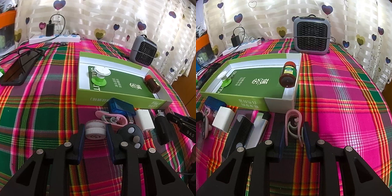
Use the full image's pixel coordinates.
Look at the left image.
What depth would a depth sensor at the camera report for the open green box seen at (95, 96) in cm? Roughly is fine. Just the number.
14
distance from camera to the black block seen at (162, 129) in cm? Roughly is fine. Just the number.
14
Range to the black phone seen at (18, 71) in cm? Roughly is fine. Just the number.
15
